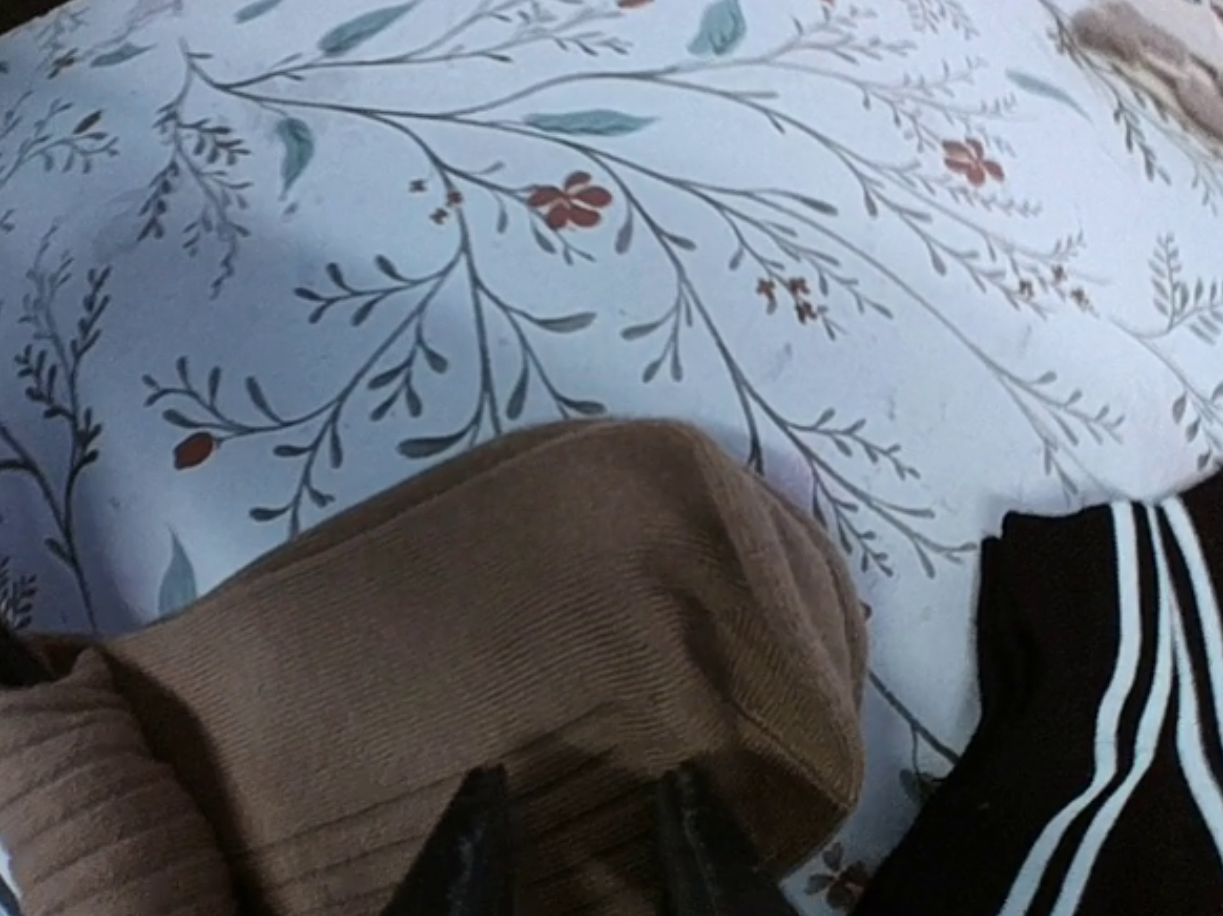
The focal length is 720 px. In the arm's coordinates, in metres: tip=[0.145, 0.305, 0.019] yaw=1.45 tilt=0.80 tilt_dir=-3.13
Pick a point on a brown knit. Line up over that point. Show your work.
Brown knit: pixel (587, 608)
Spot straight below the gripper: (584, 792)
Offset right in the image ~ 0.001 m
Offset up in the image ~ 0.027 m
Image right, in the arm's axes = (cos(yaw), sin(yaw)) = (cos(1.45), sin(1.45)) = (0.121, 0.993)
Image up, in the arm's axes = (-sin(yaw), cos(yaw)) = (-0.993, 0.121)
Move = offset right * image right + offset up * image up = 0.001 * (0.121, 0.993) + 0.027 * (-0.993, 0.121) = (-0.027, 0.004) m
Target = tip + move = (0.145, 0.305) + (-0.027, 0.004) = (0.118, 0.309) m
Length of the move = sqrt((-0.027)**2 + 0.004**2) = 0.027 m
Already lined up (within 0.02 m)? 0.027 >= 0.02, so no
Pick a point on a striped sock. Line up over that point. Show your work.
Striped sock: pixel (1087, 814)
Spot straight below the gripper: (584, 792)
Offset right in the image ~ 0.079 m
Offset up in the image ~ -0.014 m
Image right, in the arm's axes = (cos(yaw), sin(yaw)) = (cos(1.45), sin(1.45)) = (0.121, 0.993)
Image up, in the arm's axes = (-sin(yaw), cos(yaw)) = (-0.993, 0.121)
Move = offset right * image right + offset up * image up = 0.079 * (0.121, 0.993) + (-0.014) * (-0.993, 0.121) = (0.023, 0.077) m
Target = tip + move = (0.145, 0.305) + (0.023, 0.077) = (0.168, 0.382) m
Length of the move = sqrt(0.023**2 + 0.077**2) = 0.080 m
Already lined up (within 0.02 m)? 0.080 >= 0.02, so no
